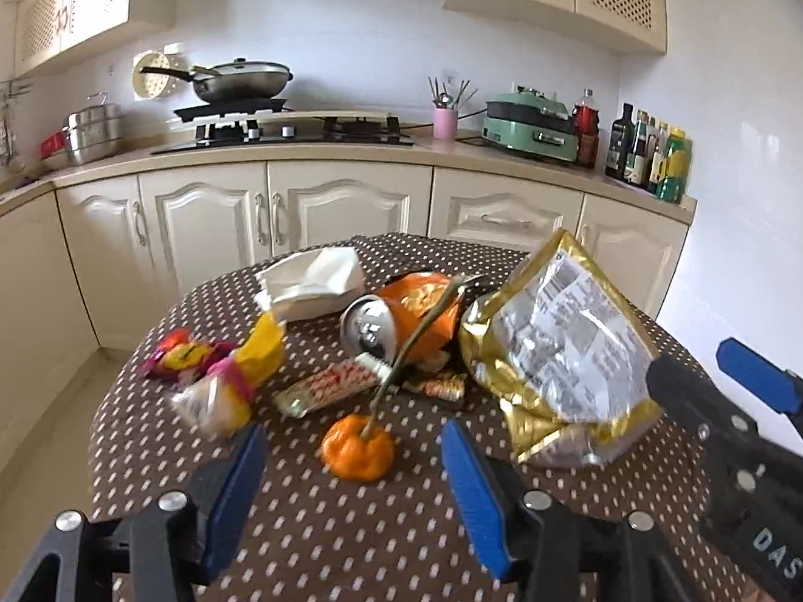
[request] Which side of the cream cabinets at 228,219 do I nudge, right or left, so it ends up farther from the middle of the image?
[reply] right
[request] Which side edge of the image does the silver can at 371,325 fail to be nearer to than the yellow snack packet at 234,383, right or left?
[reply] left
